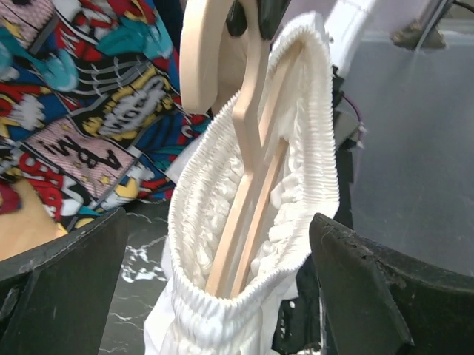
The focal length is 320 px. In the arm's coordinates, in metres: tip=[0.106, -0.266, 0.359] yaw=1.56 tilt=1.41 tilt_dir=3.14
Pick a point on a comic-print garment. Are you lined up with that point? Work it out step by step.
Comic-print garment: at (79, 127)
Going straight down, the gripper lands at: (218, 244)
Offset right in the picture ≈ -0.215 m
Offset up in the picture ≈ 0.246 m
Picture right, in the arm's axes = (cos(yaw), sin(yaw)) = (cos(1.56), sin(1.56)) = (0.011, 1.000)
Picture up, in the arm's axes = (-sin(yaw), cos(yaw)) = (-1.000, 0.011)
Move = offset right × picture right + offset up × picture up = -0.215 × (0.011, 1.000) + 0.246 × (-1.000, 0.011) = (-0.248, -0.212) m
New position = tip + move = (0.106, -0.266) + (-0.248, -0.212) = (-0.142, -0.478) m
Length of the move = √((-0.248)² + (-0.212)²) = 0.326 m
Lined up (within 0.02 m)? 0.326 ≥ 0.02, so no
